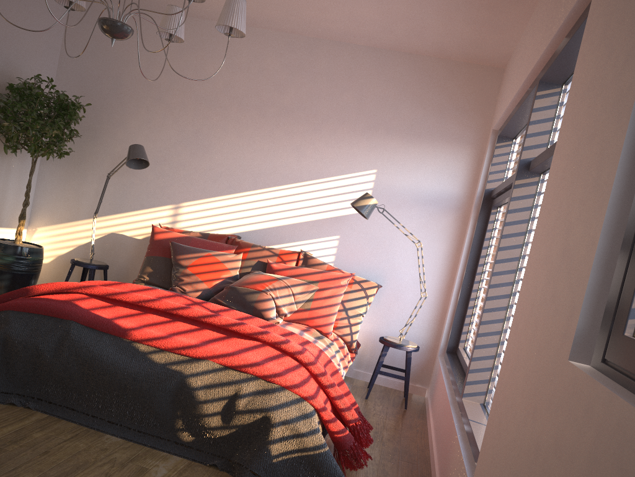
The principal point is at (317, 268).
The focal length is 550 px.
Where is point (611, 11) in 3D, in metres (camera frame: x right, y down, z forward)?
(0.87, -0.76, 1.63)

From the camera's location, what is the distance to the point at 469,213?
4.76m

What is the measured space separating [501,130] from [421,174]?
0.78 m

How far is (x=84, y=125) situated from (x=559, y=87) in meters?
4.31

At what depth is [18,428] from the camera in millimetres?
2631

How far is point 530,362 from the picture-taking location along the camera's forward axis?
1.62 meters

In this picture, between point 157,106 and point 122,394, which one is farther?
point 157,106

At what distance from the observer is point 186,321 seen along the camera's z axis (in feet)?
10.4

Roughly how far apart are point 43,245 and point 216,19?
109 inches

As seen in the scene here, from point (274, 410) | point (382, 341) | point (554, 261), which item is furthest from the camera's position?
point (382, 341)

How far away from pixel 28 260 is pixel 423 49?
3.85 m

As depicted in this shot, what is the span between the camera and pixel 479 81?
4710mm

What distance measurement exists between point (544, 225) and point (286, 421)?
149 cm

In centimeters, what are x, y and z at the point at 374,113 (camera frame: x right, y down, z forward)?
(51, -137, 487)

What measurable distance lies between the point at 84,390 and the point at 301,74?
132 inches

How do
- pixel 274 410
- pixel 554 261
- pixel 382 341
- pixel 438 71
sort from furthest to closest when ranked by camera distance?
1. pixel 438 71
2. pixel 382 341
3. pixel 274 410
4. pixel 554 261

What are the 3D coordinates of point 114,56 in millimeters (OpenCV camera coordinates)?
(-1950, -2038, 5273)

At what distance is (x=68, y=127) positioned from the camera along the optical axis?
4.82m

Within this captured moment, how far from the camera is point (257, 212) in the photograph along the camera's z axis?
5.08 m

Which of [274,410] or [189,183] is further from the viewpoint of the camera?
[189,183]

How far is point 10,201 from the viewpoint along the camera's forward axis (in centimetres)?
517

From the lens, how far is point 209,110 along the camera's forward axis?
5128mm

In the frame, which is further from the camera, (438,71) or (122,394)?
(438,71)
